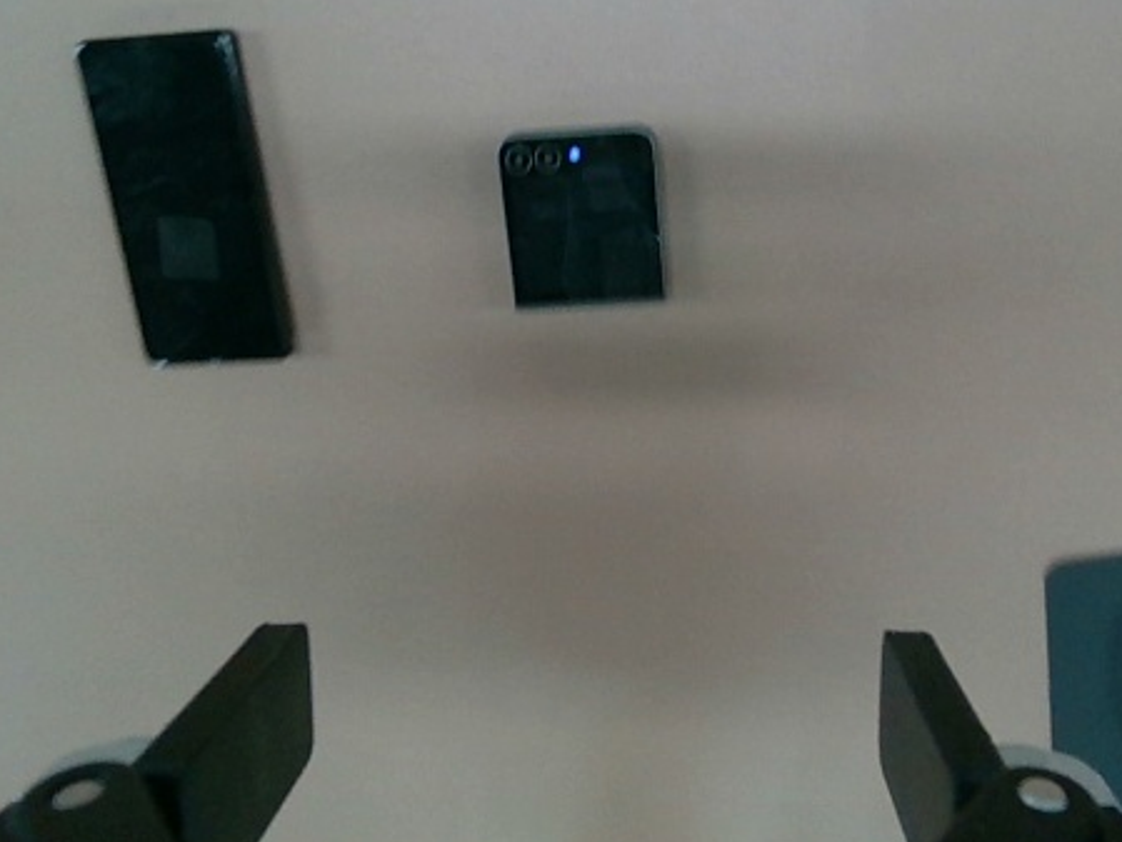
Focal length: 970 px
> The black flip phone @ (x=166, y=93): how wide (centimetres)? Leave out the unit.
7.5
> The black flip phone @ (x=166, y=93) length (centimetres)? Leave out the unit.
15.6
